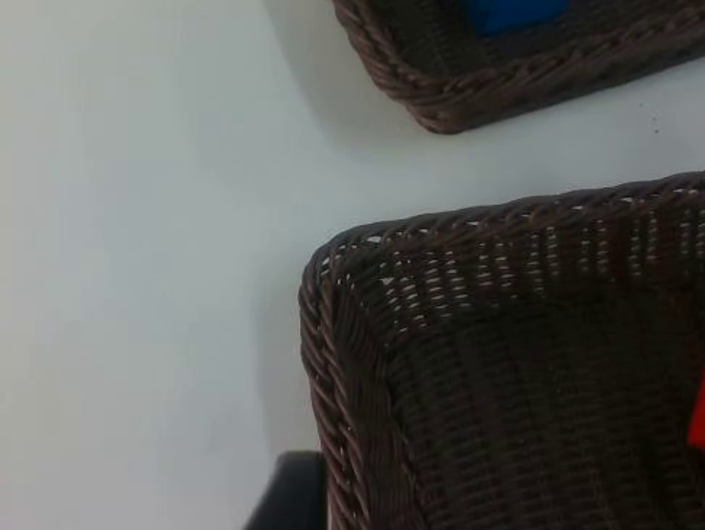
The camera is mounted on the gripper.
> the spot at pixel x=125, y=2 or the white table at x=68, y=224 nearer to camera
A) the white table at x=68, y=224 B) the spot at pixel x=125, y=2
A
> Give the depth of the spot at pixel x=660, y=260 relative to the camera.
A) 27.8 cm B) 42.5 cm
B
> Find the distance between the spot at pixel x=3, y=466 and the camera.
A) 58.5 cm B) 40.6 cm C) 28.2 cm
B
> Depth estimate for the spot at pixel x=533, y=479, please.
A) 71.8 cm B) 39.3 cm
B
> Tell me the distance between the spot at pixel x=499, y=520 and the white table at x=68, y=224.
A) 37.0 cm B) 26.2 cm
B
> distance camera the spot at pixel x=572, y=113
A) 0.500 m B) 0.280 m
A
